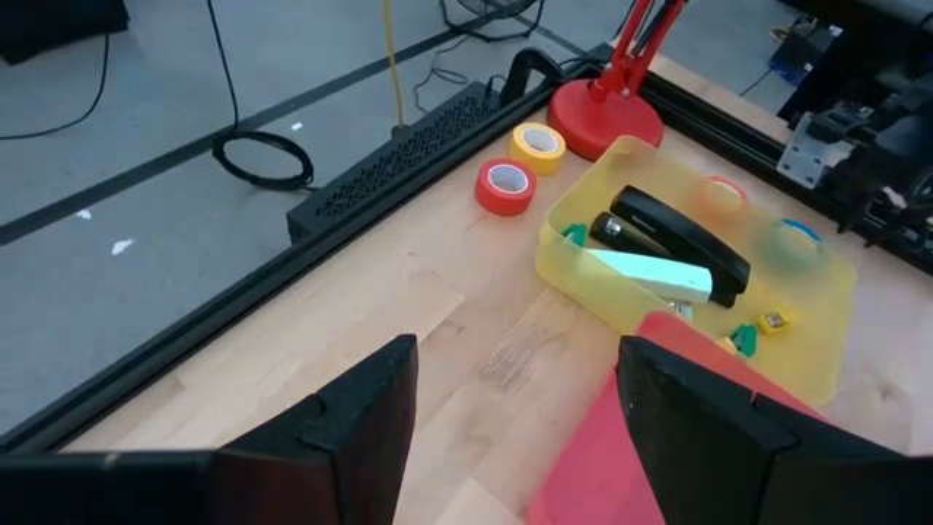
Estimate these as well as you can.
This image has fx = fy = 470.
(1) Suppose the red roll at pixel (x=506, y=183) slid a tiny bit left within the picture. Would its on-screen distance from the black stapler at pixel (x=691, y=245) grow?
[A] no
[B] yes
Solution: [B]
(2) Which direction, right or left, should a viewer glance to move from the black stapler over to the yellow roll at pixel (x=535, y=146) in this picture?
[A] right
[B] left
Solution: [B]
(3) In a coordinate system for this image where y increases upward, would the yellow roll at pixel (x=535, y=146) get a higher y value than the black stapler?
[A] yes
[B] no
Solution: [A]
